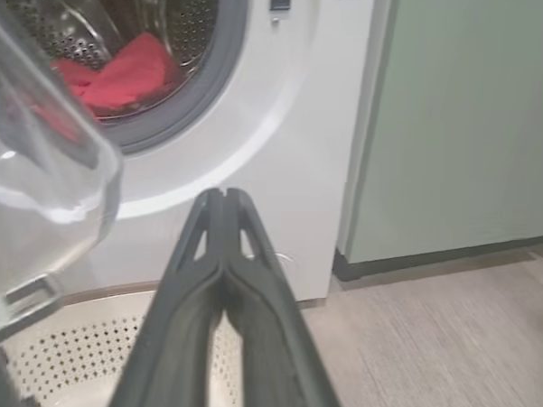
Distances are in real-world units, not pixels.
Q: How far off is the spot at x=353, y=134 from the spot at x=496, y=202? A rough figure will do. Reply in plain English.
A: Measured in 3D, the distance from the spot at x=496, y=202 to the spot at x=353, y=134 is 12 in.
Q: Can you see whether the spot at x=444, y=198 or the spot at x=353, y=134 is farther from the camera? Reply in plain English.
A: Measured from the camera, the farther of the spot at x=444, y=198 and the spot at x=353, y=134 is the spot at x=444, y=198.
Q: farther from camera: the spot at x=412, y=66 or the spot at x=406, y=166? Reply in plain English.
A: In this photo, of the spot at x=412, y=66 and the spot at x=406, y=166, the more distant one is the spot at x=406, y=166.
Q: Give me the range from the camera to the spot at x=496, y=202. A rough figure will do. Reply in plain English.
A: Relative to the camera, the spot at x=496, y=202 sits at a depth of 29 in.
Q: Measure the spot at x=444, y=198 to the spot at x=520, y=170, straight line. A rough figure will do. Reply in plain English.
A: Taking depth into account, the spot at x=444, y=198 and the spot at x=520, y=170 are 5 in apart.
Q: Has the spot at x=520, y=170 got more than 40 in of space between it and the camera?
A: No.
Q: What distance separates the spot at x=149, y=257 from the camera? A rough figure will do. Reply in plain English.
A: Along the camera's viewing axis, the spot at x=149, y=257 is 24 in out.
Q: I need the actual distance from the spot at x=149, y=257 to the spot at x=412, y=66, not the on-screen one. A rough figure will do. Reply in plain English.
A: The spot at x=412, y=66 lies at a distance from the spot at x=149, y=257 of about 17 in.
